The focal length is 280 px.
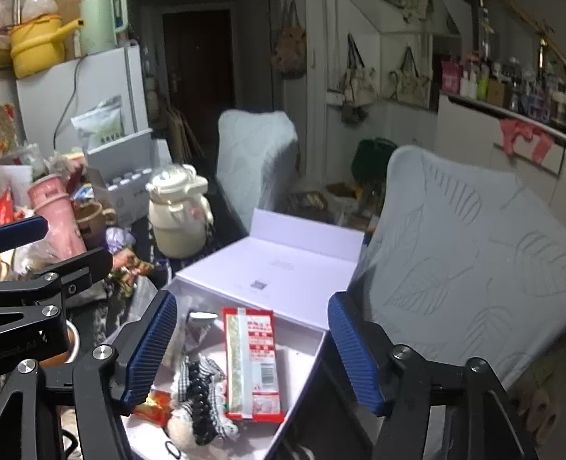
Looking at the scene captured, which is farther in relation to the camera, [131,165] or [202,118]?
[202,118]

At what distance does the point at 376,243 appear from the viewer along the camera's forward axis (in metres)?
0.54

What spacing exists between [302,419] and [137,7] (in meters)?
3.79

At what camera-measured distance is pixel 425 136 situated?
5.834ft

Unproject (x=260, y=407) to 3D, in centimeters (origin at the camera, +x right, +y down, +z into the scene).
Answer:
(-1.7, 17.2, 23.5)

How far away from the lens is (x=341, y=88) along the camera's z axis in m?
1.77

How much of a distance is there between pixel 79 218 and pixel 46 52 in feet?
2.25

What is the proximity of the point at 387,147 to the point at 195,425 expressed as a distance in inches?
80.28

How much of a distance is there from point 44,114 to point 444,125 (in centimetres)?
186.7

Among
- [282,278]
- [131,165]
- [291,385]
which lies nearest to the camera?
[291,385]

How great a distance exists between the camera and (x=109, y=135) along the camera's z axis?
1.939 feet

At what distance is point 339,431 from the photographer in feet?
0.82

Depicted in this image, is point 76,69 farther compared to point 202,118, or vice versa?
point 202,118

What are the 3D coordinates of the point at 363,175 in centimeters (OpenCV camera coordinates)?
(61.3, -40.1, 205.1)

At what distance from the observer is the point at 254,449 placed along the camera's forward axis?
0.746ft

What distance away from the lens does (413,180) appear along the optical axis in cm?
46.7

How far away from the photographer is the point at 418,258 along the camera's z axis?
458 mm

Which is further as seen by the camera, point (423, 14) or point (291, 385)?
point (423, 14)

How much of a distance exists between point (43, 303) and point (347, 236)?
0.47 meters

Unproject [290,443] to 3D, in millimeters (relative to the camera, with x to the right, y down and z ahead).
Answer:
(14, 228, 240)

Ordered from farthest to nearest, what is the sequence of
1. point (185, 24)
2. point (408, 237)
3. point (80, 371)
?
point (185, 24) → point (408, 237) → point (80, 371)

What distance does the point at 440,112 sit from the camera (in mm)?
1302

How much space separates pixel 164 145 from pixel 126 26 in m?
0.58
